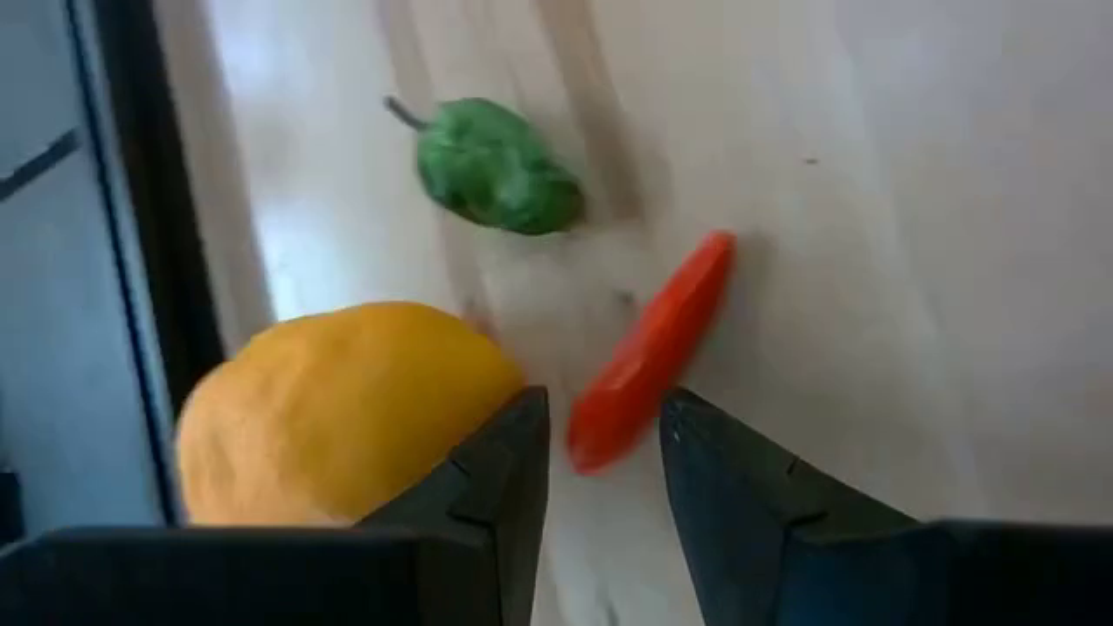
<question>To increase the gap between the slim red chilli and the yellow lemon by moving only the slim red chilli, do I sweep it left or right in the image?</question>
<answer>Right</answer>
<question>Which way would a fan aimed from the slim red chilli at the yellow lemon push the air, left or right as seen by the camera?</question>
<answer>Left</answer>
